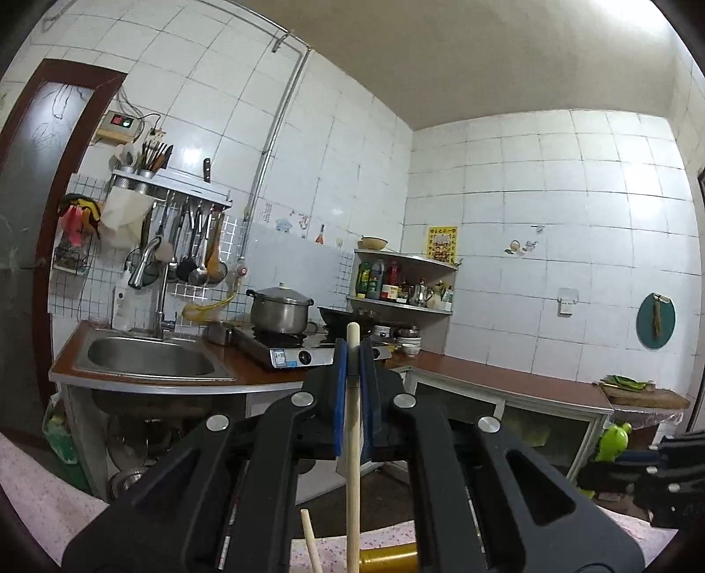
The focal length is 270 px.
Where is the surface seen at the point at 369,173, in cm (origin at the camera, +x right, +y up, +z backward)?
(12.6, 79.8, -191.9)

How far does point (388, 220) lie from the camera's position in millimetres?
2128

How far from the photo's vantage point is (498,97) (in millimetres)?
1530

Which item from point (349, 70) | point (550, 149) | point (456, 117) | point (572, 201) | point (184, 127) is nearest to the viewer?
point (184, 127)

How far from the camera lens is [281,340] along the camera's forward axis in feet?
3.407

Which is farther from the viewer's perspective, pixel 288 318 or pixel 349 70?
pixel 349 70

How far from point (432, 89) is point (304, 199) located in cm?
137.3

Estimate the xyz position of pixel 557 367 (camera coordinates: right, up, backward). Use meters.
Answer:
(1.276, -0.538, -1.273)

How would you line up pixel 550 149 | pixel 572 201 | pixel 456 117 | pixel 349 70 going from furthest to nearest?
pixel 456 117 > pixel 349 70 > pixel 550 149 > pixel 572 201

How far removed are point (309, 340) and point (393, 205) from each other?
1406mm

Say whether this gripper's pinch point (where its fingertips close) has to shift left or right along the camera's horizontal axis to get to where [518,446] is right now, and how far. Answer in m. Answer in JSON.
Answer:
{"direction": "right", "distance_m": 0.043}

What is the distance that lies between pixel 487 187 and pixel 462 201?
23.6 cm

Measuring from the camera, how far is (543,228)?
4.815 feet

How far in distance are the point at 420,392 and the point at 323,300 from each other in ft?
2.661

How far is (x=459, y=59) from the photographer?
1.276 m

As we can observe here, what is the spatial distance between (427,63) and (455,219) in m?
1.212

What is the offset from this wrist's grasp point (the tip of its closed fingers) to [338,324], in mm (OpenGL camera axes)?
(-66, -182, -1205)

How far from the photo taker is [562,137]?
4.460ft

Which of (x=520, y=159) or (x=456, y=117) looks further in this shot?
(x=456, y=117)

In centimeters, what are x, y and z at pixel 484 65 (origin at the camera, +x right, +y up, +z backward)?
(90.0, 147.1, -125.1)

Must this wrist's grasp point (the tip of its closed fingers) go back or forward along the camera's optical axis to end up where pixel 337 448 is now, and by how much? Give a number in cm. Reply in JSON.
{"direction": "back", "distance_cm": 6.6}

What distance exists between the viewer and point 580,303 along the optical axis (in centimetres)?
123.7

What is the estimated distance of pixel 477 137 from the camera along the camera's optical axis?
187.0cm

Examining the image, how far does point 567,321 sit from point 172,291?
213.8 cm

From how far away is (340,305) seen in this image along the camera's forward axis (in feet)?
5.969

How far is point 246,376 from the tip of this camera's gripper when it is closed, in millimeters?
794
